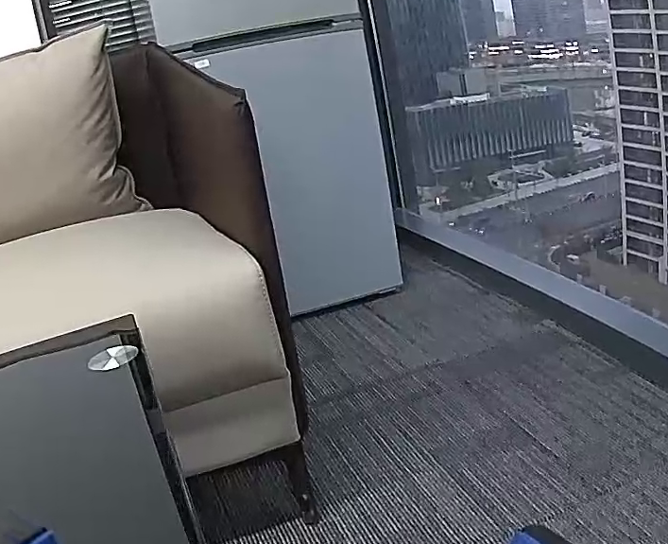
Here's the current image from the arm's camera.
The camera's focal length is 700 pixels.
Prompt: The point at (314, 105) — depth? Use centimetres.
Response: 154.1 cm

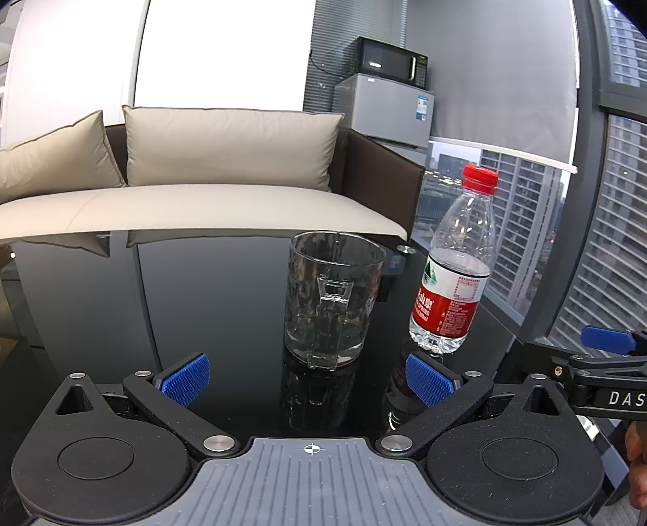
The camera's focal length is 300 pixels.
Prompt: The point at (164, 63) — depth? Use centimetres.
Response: 110.4 cm

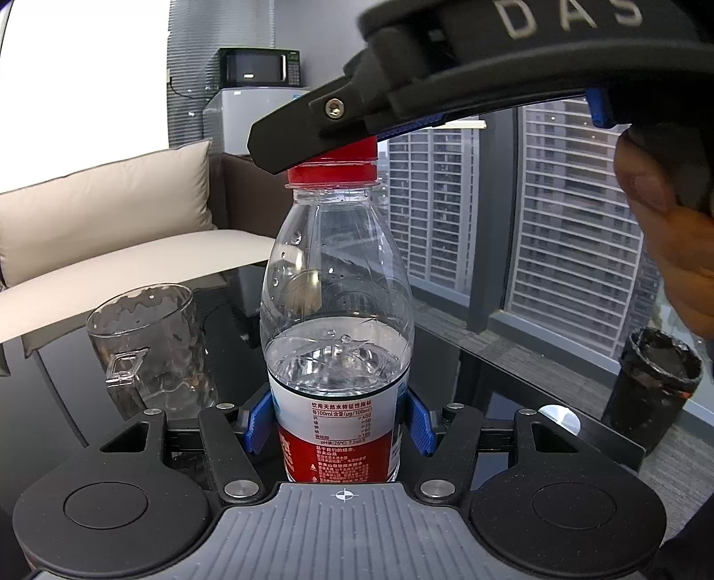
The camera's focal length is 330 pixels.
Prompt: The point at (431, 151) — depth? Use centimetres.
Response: 114.1 cm

